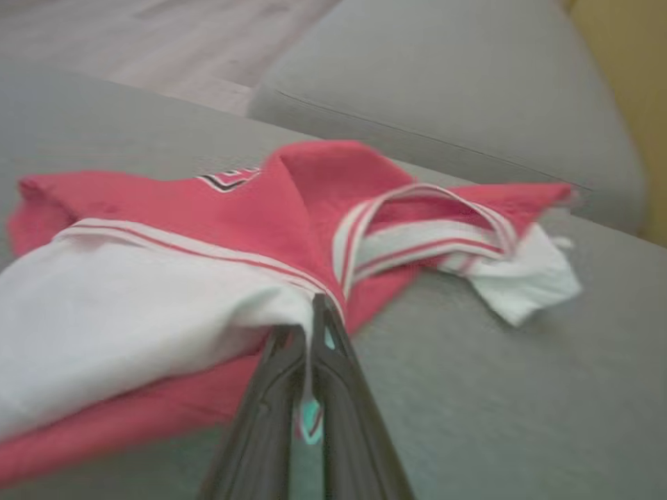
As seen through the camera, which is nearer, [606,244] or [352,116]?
[606,244]

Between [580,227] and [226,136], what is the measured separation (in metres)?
0.321

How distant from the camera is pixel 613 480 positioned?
162mm

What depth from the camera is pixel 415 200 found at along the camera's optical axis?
23.2 centimetres

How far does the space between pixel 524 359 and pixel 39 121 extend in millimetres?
425

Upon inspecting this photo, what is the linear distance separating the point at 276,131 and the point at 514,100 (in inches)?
13.54

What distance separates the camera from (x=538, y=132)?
1.494 feet

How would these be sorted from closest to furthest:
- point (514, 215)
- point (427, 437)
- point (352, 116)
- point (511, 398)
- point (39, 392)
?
1. point (39, 392)
2. point (427, 437)
3. point (511, 398)
4. point (514, 215)
5. point (352, 116)

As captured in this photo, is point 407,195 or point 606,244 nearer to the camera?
point 407,195

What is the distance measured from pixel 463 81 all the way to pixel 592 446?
0.470 meters

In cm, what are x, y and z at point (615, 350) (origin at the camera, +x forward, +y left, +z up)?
(21.6, -17.3, -6.2)

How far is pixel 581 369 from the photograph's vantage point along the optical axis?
201 mm

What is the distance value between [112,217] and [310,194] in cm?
11.2

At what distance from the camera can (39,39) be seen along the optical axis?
4.087 ft

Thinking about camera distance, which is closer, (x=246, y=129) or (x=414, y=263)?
(x=414, y=263)

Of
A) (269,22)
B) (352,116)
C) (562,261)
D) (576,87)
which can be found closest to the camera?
(562,261)

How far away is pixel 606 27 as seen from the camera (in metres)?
0.852

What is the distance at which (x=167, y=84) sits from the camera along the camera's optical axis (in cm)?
112.0

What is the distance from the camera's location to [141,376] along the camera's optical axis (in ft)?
0.348

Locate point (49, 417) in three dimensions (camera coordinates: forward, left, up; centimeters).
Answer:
(10.2, 9.6, -5.7)

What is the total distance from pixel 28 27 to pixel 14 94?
1.554 meters

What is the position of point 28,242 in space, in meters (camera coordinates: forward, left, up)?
(0.173, 0.169, 0.005)

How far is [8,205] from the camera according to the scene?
0.698ft
